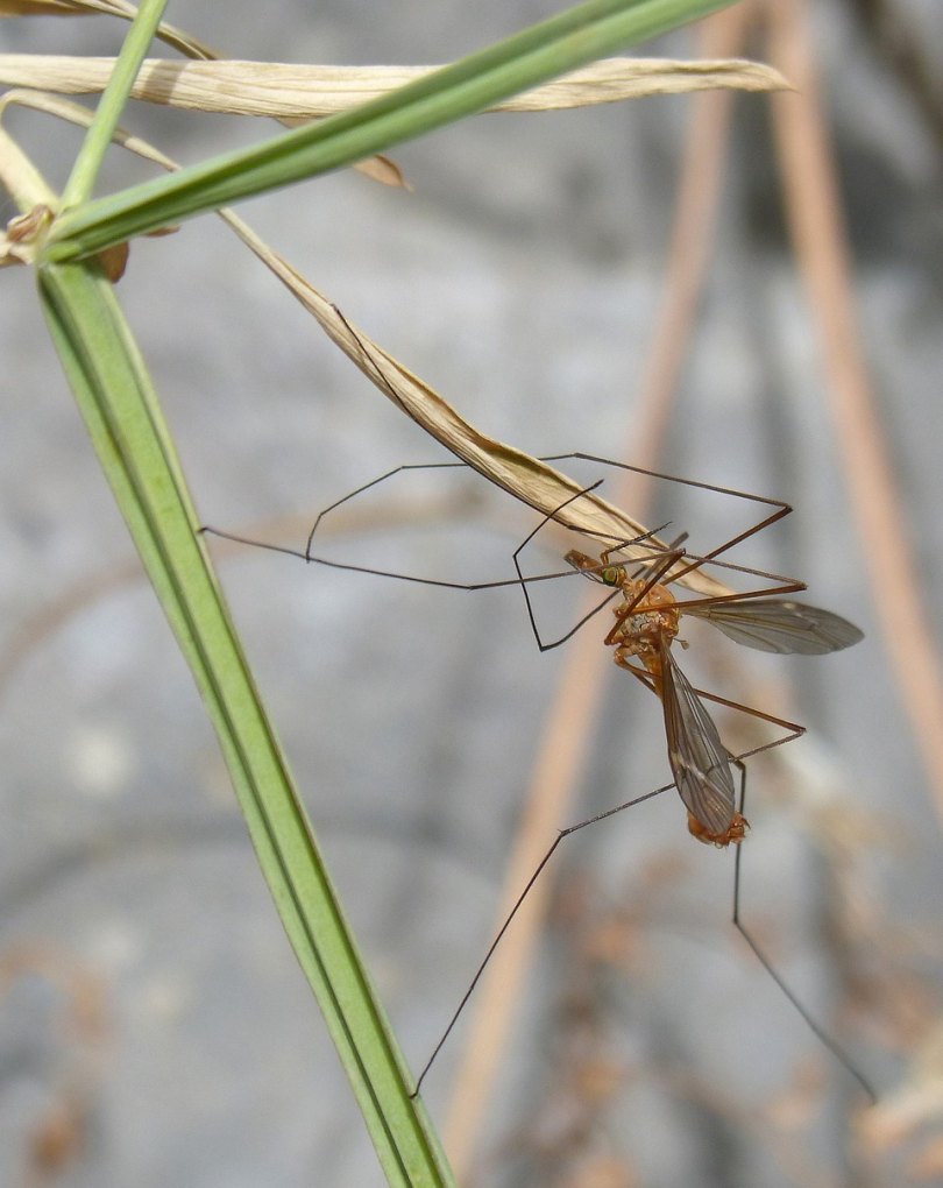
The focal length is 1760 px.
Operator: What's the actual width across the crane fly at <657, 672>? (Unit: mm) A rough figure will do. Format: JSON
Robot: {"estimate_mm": 31}
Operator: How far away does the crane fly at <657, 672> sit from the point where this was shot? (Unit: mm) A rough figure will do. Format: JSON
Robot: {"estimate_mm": 91}
